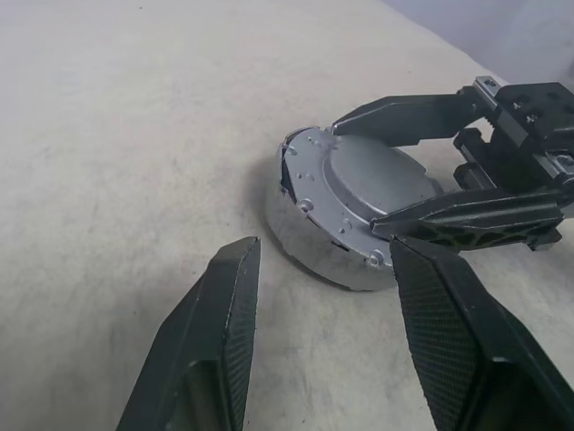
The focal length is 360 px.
Where in the image can you see the motor housing? -> <309, 235>
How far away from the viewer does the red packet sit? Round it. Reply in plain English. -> There isn't a red packet in this view.
